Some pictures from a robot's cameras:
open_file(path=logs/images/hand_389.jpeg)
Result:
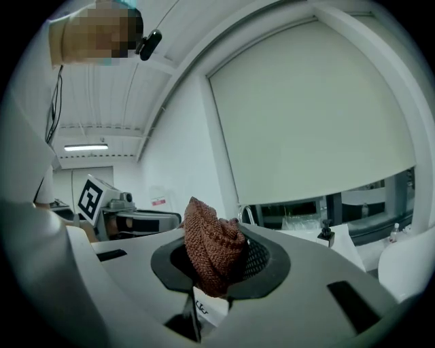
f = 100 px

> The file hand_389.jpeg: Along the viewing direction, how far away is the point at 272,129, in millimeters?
674 millimetres
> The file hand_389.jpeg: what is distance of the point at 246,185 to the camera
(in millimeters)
836 millimetres
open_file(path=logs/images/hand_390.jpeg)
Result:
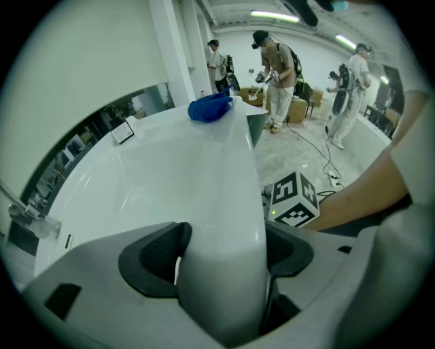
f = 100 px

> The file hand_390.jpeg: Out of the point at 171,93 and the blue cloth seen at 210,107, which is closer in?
the blue cloth seen at 210,107
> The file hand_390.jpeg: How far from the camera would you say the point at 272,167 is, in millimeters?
1106 millimetres
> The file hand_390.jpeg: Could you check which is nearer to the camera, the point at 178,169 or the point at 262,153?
the point at 178,169
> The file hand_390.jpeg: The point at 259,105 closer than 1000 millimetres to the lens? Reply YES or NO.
NO
